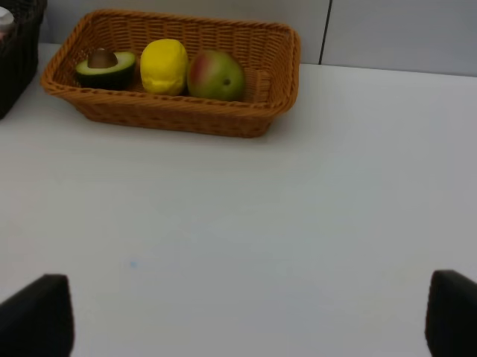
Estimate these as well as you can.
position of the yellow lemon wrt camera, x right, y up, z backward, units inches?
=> (-3.2, 5.4, -20.3)
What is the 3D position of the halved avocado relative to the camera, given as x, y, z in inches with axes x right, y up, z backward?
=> (-5.7, 4.9, -21.5)
